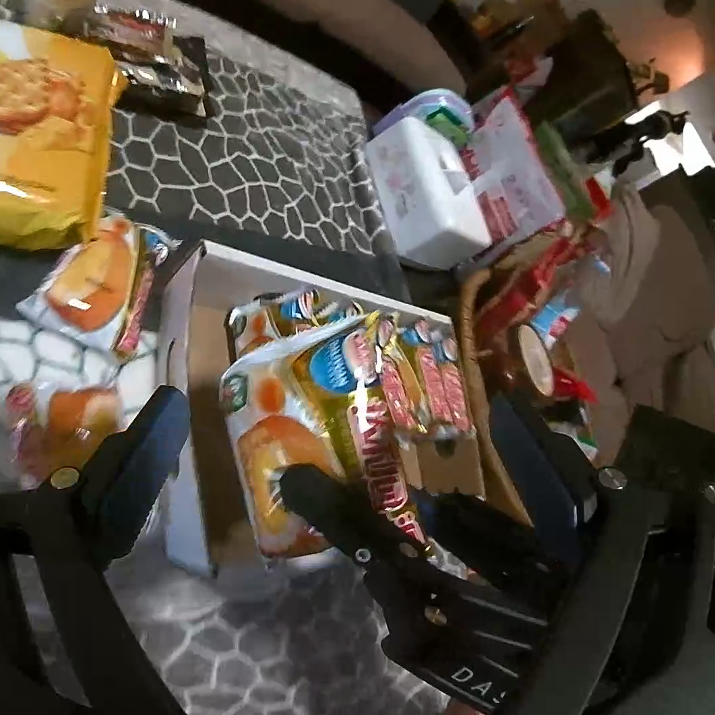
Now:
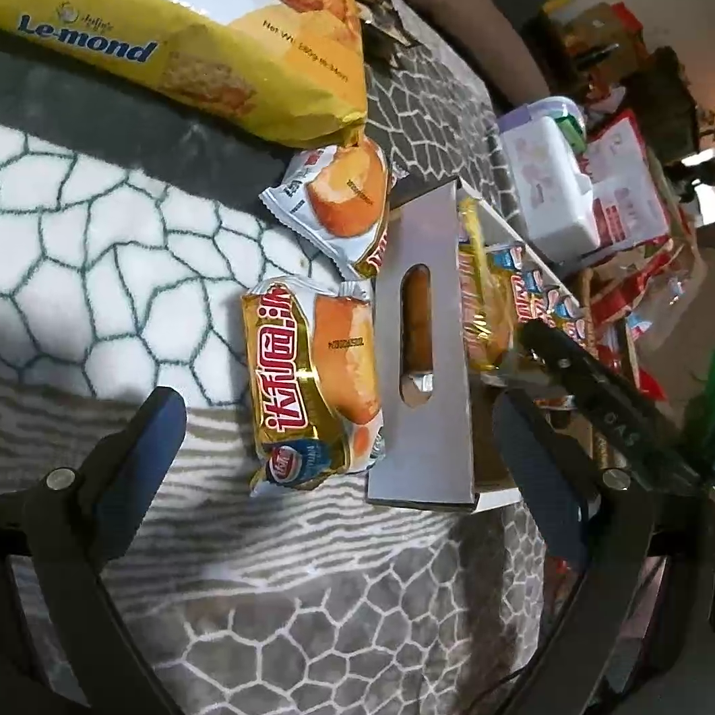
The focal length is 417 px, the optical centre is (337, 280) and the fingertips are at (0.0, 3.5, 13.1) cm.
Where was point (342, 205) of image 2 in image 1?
[81, 303]
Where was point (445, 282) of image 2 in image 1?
[180, 359]
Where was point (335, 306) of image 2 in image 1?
[72, 400]
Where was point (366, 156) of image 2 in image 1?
[108, 245]
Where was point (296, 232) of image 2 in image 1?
[58, 331]
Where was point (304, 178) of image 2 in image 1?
[45, 287]
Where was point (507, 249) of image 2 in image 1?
[296, 297]
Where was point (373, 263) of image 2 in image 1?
[125, 347]
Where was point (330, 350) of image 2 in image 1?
[62, 441]
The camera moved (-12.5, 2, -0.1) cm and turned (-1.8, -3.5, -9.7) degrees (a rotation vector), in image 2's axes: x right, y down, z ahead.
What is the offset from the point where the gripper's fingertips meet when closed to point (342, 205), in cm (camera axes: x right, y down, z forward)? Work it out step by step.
In image 1: (81, 303)
Lens distortion: too large to triangulate
Depth ≈ 19.8 cm
Right of the camera = (x − centre x) × depth ÷ focal length = (342 − 337) × 19.8 ÷ 417 = 0.2 cm
Down from the camera = (y − centre y) × depth ÷ focal length = (205 − 280) × 19.8 ÷ 417 = -3.6 cm
Offset = (right, down, depth) − fingertips = (0.2, -3.6, 19.8) − (0.0, 3.5, 13.1) = (0.2, -7.1, 6.7) cm
Between the fingers? no
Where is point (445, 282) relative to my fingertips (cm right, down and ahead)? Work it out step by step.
In image 1: (180, 359)
Lens distortion: small
Without the rotation = (180, 359) rotated by (1.8, 3.5, 9.7) degrees = (199, 319)
Shift in x = 199 − 445 = -246 px
Pixels from centre = 199 − 337 = -138 px
Depth = (focal length × move right − pixels from centre × move ahead) ÷ shift = (417 × (-12.5) − (-138) × (-0.1)) ÷ (-246) = (-5212.5 − 13.8) ÷ (-246) = -5226.3 ÷ (-246) = 21.2 cm
Right of the camera = (x − centre x) × depth ÷ focal length = (445 − 337) × 21.2 ÷ 417 = 5.5 cm
Down from the camera = (y − centre y) × depth ÷ focal length = (282 − 280) × 21.2 ÷ 417 = 0.1 cm
Offset = (right, down, depth) − fingertips = (5.5, 0.1, 21.2) − (0.0, 3.5, 13.1) = (5.5, -3.4, 8.1) cm
Between the fingers? no
